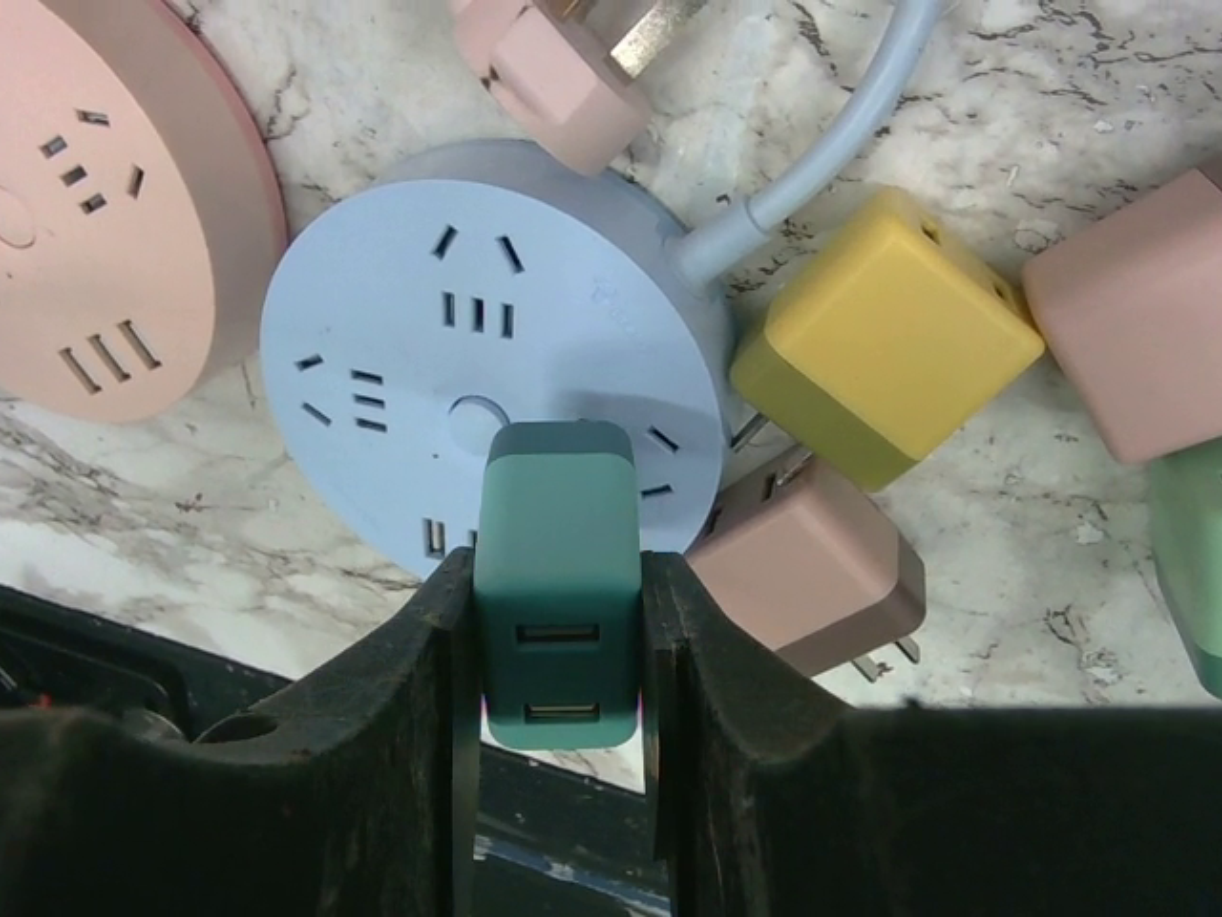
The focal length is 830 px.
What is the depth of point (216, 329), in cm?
18.9
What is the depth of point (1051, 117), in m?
0.15
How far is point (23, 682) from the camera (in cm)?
34.7
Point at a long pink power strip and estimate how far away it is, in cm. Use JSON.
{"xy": [25, 132], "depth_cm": 17.2}
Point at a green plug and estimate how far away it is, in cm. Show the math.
Pixel: (558, 516)
Edges: (557, 423), (557, 747)
Apparent span = 747 - 423 = 324 px
Real span ≈ 5.6 cm
Depth = focal length · real span / apparent span = 830 · 5.6 / 324 = 14.3 cm
